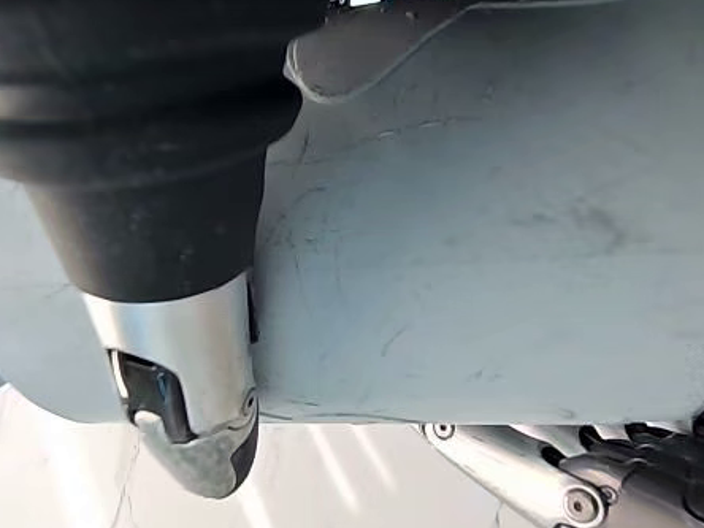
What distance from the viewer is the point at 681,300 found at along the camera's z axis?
8.1cm

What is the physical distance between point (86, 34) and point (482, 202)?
6.0cm

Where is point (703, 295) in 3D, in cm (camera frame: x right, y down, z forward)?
(5.6, 0.5, 8.0)

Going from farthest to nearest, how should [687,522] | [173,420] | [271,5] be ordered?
[687,522] → [173,420] → [271,5]

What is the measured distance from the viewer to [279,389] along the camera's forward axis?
8.5 cm

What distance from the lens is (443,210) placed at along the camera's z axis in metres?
0.080

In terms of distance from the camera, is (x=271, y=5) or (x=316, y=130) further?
(x=316, y=130)

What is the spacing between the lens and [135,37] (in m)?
0.047

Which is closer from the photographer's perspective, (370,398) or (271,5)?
(271,5)

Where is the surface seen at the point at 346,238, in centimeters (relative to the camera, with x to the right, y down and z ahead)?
(-0.1, -0.4, 7.9)

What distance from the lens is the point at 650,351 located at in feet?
0.278

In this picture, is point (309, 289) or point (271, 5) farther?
point (309, 289)

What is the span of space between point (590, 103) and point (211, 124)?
0.213ft

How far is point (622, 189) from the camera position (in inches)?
3.19

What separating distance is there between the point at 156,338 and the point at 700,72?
9.4 centimetres

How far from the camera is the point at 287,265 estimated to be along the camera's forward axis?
79mm

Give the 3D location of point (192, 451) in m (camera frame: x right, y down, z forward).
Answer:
(-0.027, 0.032, 0.077)

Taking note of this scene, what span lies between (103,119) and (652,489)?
0.461ft

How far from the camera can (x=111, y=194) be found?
55mm

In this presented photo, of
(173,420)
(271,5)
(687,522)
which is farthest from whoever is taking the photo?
(687,522)

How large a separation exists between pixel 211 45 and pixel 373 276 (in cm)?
4.4

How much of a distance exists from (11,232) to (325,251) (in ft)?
0.209

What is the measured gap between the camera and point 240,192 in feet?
0.209
